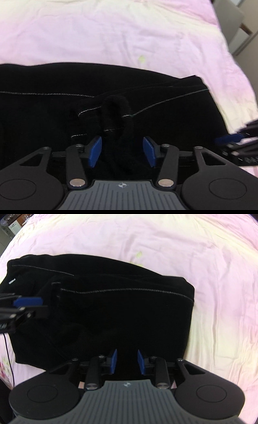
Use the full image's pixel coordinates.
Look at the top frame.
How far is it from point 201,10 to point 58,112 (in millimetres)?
868

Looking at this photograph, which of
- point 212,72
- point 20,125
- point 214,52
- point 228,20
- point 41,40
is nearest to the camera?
point 20,125

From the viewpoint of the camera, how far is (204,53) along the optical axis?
450 mm

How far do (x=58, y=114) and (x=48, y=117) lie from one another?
14 millimetres

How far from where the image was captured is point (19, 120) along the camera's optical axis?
0.499 feet

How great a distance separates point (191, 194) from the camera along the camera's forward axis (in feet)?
0.17

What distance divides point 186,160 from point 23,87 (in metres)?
0.21

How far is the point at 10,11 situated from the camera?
267 millimetres

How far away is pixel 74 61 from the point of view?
26.4 cm

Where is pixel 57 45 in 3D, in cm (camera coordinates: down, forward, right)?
(-12.4, 26.9, -14.9)

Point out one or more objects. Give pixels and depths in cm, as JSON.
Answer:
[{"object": "pink sheet", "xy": [101, 18], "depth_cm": 35.7}, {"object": "pants", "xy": [40, 113], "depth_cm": 16.5}, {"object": "grey chair", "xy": [228, 18], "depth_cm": 82.5}]

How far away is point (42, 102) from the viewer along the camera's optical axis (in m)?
0.17

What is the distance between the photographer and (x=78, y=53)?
10.92 inches

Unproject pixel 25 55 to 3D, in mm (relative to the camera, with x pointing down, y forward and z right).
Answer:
(-97, 232, -203)

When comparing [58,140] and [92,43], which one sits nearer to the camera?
[58,140]

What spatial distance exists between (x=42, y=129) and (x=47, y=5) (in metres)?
0.38

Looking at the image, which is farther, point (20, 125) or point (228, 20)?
point (228, 20)

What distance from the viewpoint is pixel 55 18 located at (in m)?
0.30
